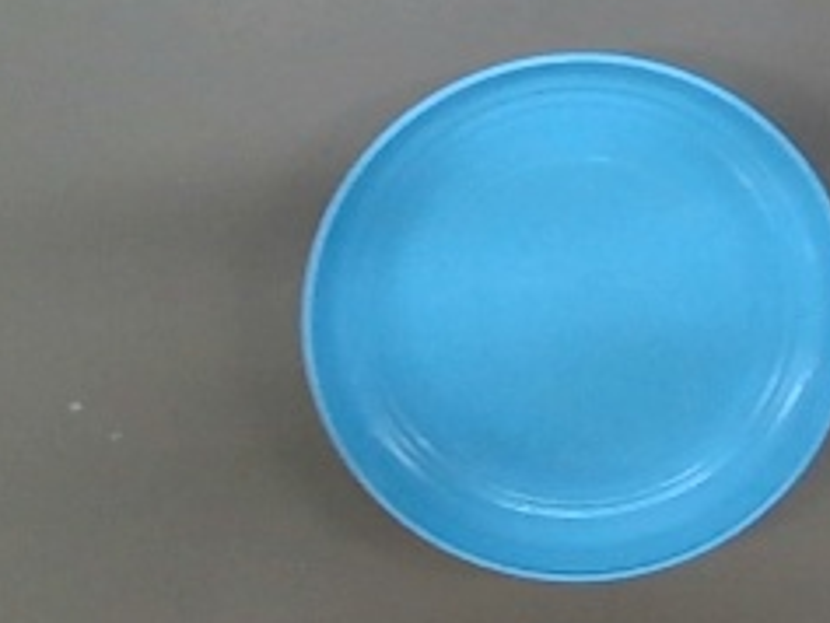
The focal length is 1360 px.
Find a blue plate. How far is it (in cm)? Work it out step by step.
Pixel: (583, 299)
Edges: (581, 54), (581, 579)
Span in the image = 579 - 54 = 525 px
Actual span: about 19.6 cm
Depth = focal length * actual span / span in the image = 1360 * 19.6 / 525 = 50.8 cm
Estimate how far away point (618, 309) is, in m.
0.504
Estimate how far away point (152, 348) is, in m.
0.504
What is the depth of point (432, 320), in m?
0.501
